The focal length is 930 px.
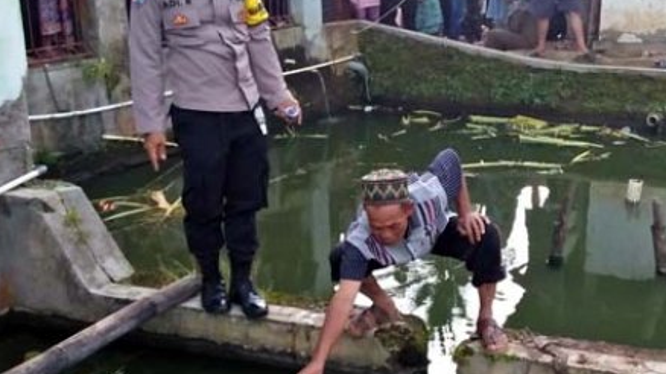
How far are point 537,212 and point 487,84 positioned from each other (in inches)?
144

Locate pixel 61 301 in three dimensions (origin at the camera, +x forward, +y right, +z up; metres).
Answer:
(5.31, -1.51, -0.64)

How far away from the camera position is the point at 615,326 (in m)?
5.37

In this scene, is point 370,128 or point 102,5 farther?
point 370,128

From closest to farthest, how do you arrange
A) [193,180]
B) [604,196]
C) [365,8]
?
[193,180]
[604,196]
[365,8]

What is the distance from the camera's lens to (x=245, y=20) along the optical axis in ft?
14.3

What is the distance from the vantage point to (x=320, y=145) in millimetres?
10063

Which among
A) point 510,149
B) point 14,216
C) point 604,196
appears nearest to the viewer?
point 14,216

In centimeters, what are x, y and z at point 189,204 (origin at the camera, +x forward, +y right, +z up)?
(449, -68, -8)

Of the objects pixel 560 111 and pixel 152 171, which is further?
pixel 560 111

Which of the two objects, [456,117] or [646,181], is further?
[456,117]

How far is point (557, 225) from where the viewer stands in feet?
20.5

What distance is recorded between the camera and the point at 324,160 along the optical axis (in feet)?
31.0

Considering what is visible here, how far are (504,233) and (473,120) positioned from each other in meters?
3.90

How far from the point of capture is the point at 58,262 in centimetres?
524

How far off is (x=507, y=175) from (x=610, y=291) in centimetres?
283

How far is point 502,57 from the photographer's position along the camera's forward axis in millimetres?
10778

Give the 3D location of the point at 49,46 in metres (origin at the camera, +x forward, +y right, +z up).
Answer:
(8.40, -2.48, 1.23)

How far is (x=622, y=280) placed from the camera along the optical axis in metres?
6.09

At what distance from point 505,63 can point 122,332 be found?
727 cm

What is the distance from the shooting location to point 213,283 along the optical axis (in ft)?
15.7

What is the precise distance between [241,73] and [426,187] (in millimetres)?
1021

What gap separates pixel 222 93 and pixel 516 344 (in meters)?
1.78
